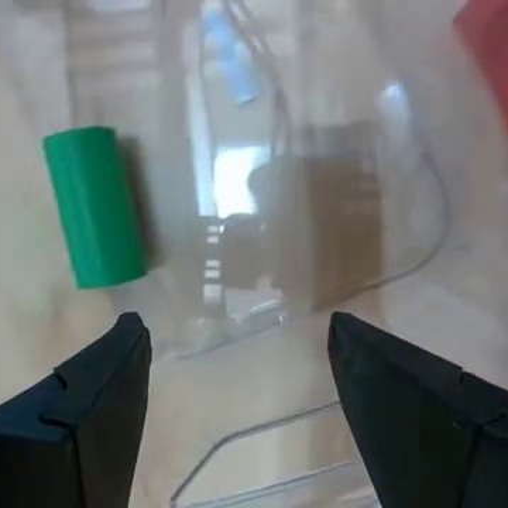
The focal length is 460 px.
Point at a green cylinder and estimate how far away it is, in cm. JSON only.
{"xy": [96, 206], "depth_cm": 17.4}
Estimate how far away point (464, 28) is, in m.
0.165
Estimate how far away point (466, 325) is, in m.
0.180
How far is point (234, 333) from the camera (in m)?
0.202
